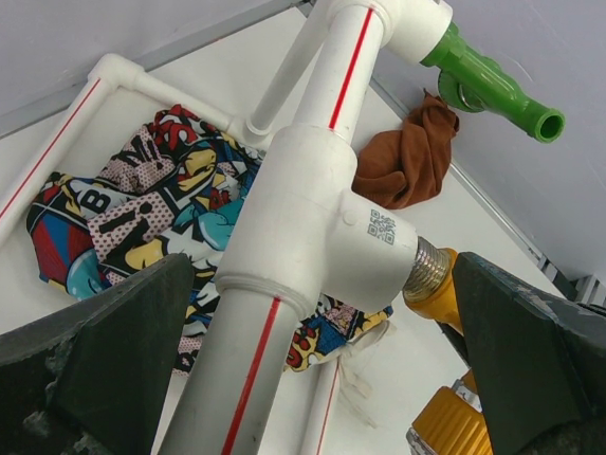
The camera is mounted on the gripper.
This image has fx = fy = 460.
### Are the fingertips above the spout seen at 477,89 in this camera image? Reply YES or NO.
NO

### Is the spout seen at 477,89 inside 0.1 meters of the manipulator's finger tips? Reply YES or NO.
NO

